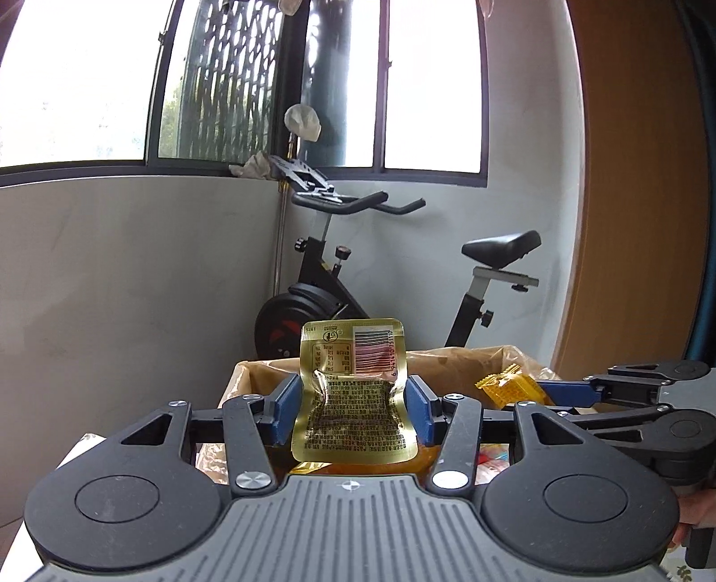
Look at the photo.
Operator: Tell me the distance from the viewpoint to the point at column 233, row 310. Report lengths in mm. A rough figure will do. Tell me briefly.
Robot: Roughly 1375 millimeters from the viewpoint.
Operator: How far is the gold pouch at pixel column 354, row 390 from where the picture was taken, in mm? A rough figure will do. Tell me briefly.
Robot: Somewhere near 134 millimeters.
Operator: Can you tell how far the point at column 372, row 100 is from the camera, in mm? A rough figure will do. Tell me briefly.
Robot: Maybe 1408 millimeters.
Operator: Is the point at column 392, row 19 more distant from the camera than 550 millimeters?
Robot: yes
